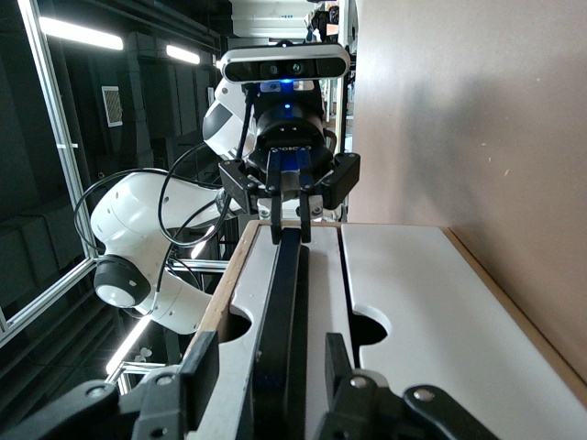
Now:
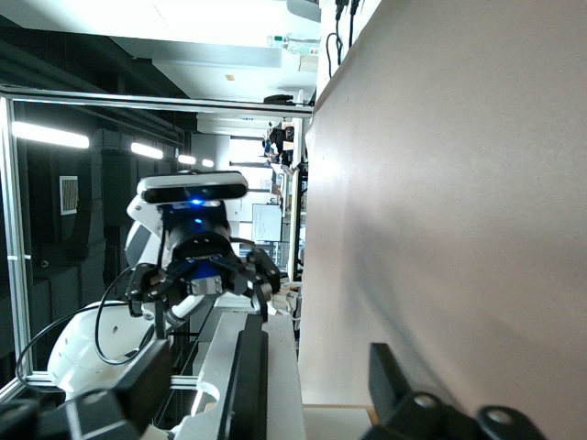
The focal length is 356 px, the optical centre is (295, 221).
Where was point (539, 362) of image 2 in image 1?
out of view
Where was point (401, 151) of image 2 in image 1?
out of view
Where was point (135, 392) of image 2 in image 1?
on the gripper
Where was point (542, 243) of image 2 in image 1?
out of view
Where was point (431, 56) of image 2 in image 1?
out of view
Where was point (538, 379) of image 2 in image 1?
out of view
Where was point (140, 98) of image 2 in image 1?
out of view
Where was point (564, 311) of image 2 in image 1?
out of view
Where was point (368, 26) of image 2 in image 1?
out of view
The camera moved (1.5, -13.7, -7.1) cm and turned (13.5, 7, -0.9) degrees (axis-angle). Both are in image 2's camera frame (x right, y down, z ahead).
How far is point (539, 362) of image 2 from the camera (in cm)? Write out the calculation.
In image 1: out of view, so can't triangulate
Estimated depth ≈ 17.2 cm
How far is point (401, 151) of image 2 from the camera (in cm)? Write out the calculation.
In image 1: out of view, so can't triangulate
Estimated depth ≈ 38.7 cm
